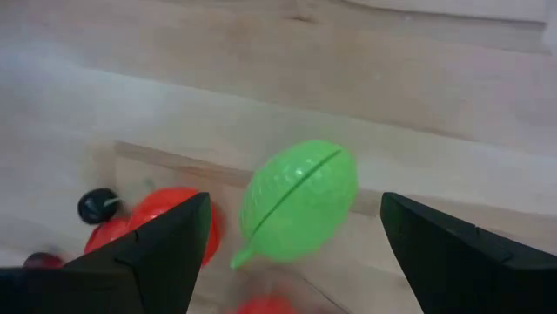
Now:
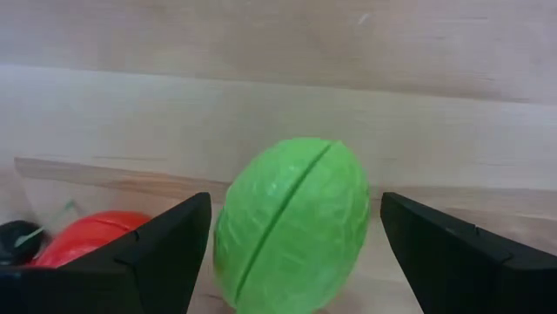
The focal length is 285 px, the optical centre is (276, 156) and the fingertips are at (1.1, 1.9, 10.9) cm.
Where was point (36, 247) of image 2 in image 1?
[114, 210]
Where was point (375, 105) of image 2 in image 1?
[374, 132]
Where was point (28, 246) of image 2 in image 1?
[109, 208]
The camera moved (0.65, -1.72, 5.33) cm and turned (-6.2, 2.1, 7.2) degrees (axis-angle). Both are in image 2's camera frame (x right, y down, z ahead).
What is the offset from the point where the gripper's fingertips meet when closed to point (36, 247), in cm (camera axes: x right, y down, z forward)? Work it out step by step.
Match in image 1: (114, 210)
Lens distortion: small
Corrected for the turn = (114, 210) rotated by (6.2, -2.1, -7.2) degrees = (109, 200)
Disparity in x = 109 - 36 = 73 px
Pixels from centre = 109 - 276 = -167 px
Depth = (focal length × move right - pixels from centre × move ahead) / disparity = (285 × 0.65 - (-167) × 5.33) / 73 = (185.25 - (-890.11)) / 73 = 1075.36 / 73 = 14.7 cm
Right of the camera ≈ -12.6 cm
Down from the camera ≈ 4.8 cm
From the fingertips = (right, down, depth) - fingertips = (-12.6, 4.8, 14.7) - (1.1, 1.9, 10.9) = (-13.7, 2.9, 3.8) cm
Between the fingers? no
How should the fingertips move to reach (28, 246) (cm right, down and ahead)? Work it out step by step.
Match in image 1: (109, 208)
Lens distortion: small
Corrected for the turn = (109, 208) rotated by (6.2, -2.1, -7.2) degrees = (104, 199)
Disparity in x = 104 - 28 = 76 px
Pixels from centre = 104 - 276 = -172 px
Depth = (focal length × move right - pixels from centre × move ahead) / disparity = (285 × 0.65 - (-172) × 5.33) / 76 = (185.25 - (-916.76)) / 76 = 1102.01 / 76 = 14.5 cm
Right of the camera ≈ -12.8 cm
Down from the camera ≈ 4.6 cm
From the fingertips = (right, down, depth) - fingertips = (-12.8, 4.6, 14.5) - (1.1, 1.9, 10.9) = (-13.9, 2.7, 3.6) cm
Between the fingers? no
